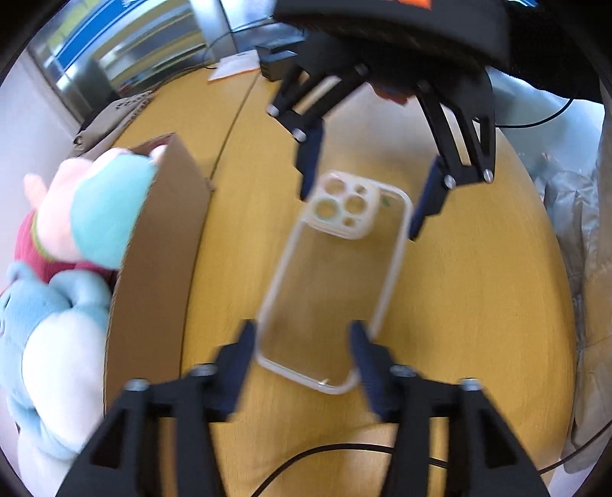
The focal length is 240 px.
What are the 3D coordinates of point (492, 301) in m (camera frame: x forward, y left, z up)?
(0.133, -0.144, -0.030)

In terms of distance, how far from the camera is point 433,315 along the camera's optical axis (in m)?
0.139

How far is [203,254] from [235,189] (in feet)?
0.227

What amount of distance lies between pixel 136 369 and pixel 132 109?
2.100ft

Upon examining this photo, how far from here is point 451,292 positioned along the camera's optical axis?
14.3cm

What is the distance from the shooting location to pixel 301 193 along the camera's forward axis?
0.161 metres

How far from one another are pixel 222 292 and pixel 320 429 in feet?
0.394

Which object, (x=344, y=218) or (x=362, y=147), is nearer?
(x=344, y=218)

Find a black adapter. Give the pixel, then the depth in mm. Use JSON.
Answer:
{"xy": [275, 63], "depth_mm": 271}

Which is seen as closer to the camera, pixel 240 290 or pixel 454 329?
pixel 454 329

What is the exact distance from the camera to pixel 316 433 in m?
0.121

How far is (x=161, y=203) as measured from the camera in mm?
134

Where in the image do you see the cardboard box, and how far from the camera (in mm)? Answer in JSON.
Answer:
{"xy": [152, 275], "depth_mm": 126}

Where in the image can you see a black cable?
(347, 447)

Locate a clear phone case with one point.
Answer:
(337,275)

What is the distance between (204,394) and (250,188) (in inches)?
7.14

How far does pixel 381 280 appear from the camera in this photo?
155 mm

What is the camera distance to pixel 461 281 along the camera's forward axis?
0.472ft

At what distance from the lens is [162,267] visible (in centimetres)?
13.7

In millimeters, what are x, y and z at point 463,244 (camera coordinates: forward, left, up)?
(154, -128, 14)

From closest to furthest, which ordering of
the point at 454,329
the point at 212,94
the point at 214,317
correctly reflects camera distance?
the point at 454,329, the point at 214,317, the point at 212,94
